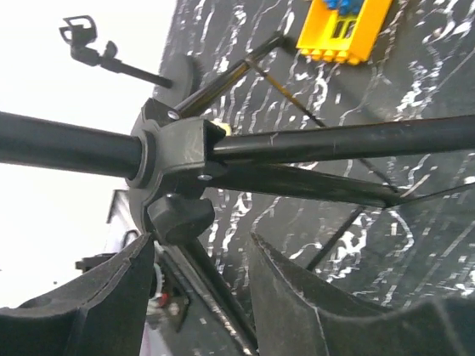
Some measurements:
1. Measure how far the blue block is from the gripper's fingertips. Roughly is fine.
~289 mm
